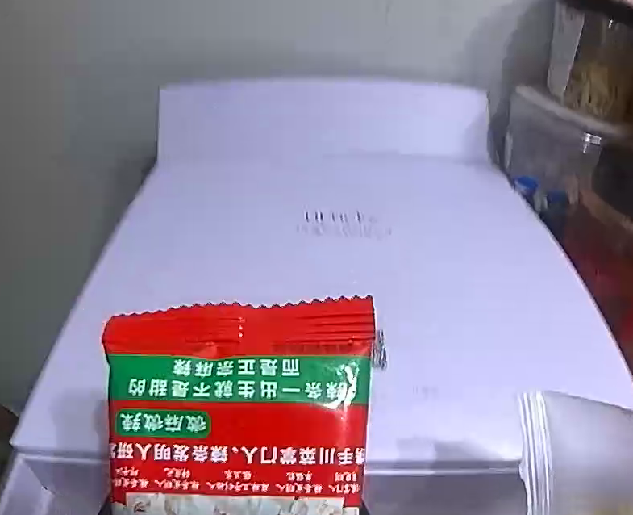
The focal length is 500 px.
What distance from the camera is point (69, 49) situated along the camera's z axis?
33.0 cm

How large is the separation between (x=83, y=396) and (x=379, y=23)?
29.2cm

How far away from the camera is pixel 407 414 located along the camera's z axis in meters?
0.14

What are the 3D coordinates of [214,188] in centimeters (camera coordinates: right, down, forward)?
(-5.6, -4.0, 27.2)

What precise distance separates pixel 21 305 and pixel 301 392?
527mm

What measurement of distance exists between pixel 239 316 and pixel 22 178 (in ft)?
1.31

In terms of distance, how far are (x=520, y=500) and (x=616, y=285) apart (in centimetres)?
13.8

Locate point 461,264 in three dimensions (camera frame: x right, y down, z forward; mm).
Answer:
(64, 1, 214)

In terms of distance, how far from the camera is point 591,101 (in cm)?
26.9

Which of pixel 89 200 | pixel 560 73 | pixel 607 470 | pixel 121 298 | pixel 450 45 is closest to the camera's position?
pixel 607 470

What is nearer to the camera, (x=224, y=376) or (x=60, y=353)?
(x=224, y=376)

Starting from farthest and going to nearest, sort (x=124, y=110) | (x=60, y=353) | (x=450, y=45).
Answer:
1. (x=124, y=110)
2. (x=450, y=45)
3. (x=60, y=353)

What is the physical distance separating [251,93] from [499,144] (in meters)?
0.17

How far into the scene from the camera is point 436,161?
0.31m

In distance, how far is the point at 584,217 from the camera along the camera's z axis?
0.24 m

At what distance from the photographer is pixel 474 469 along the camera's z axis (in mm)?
132

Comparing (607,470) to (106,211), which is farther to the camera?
(106,211)

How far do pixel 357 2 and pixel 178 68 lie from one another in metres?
0.14

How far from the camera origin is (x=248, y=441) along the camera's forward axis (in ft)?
0.30

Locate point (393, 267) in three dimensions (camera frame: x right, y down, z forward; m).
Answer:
(0.033, 0.003, 0.209)

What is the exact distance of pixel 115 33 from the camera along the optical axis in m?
0.32

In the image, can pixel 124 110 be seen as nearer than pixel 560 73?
No

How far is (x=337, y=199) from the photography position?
0.26 m
